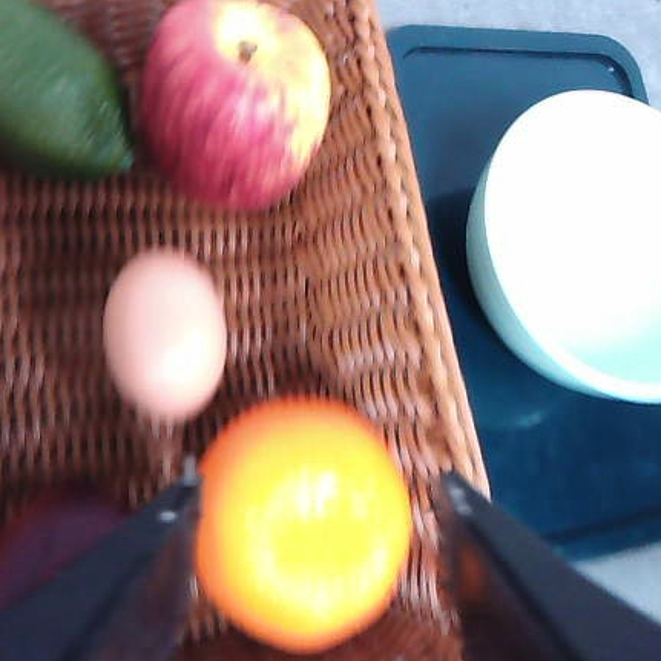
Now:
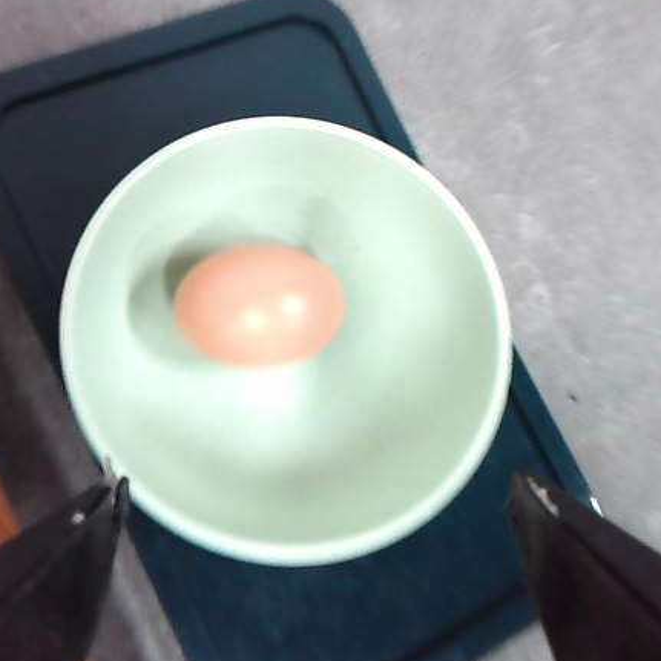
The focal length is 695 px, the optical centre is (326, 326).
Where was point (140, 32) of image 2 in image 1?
[506, 30]
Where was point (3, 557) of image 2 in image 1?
on the gripper
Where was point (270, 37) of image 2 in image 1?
[583, 63]
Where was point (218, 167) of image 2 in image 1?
[578, 123]
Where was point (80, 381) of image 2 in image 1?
[494, 218]
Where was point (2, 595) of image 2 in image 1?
on the gripper
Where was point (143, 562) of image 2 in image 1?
hidden
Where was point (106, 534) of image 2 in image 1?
on the gripper
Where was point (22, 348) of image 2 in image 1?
hidden
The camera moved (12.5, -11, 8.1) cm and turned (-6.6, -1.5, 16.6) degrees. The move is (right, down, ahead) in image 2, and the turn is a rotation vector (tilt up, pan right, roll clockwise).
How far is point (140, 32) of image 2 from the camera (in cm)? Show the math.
In image 1: (506, 30)
Lens distortion: small
With the camera's turn undone = (506, 30) rotated by (6.6, 1.5, -16.6) degrees = (427, -117)
Parallax in x = 427 - 140 = 287 px
Pixels from centre = 427 - 326 = 101 px
Depth = (focal length · move right - pixels from centre · move ahead) / parallax = (695 · 12.5 - 101 · 8.1) / 287 = (8687.5 - 818.1) / 287 = 7869.4 / 287 = 27.4 cm
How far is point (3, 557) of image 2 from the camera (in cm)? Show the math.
In image 1: it moves with the camera, so can't triangulate
Depth ≈ 9.5 cm
